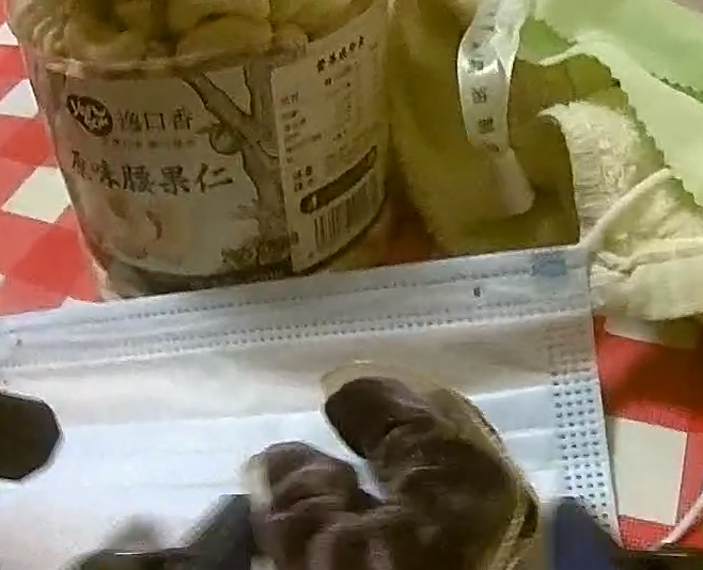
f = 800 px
Question: Give the depth of pixel (301, 91) relative to the camera. Measure in centimeters.
Answer: 18.0 centimetres.

Question: Which one is farther, camera-wise: pixel (395, 202) or the pale blue face mask @ (288, 364)?
Answer: Pixel (395, 202).

Question: From where this photo was taken, how far away is the dark purple scrunchie @ (395, 497)? Measure in centimeters.
Answer: 14.7 centimetres.

Question: How much farther into the scene does pixel (404, 116) lie than pixel (362, 564)? Measure in centimeters.
Answer: 8.8 centimetres.

Question: Estimate the distance from the camera to pixel (657, 490). Measure in centimeters.
Answer: 18.1 centimetres.

Question: Could you estimate how far pixel (339, 88) is from the camera? Measure in centimeters.
Answer: 18.7 centimetres.

Question: What's the range from the camera to pixel (531, 142)? Measure in centimeters.
Answer: 18.5 centimetres.

